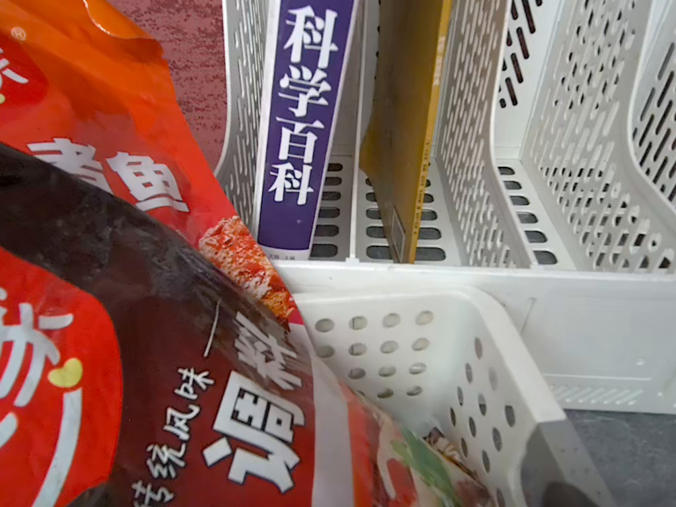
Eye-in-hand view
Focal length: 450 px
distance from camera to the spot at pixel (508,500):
0.154 metres
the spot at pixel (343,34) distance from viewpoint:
0.167 metres
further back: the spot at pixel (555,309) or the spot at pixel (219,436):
The spot at pixel (555,309)
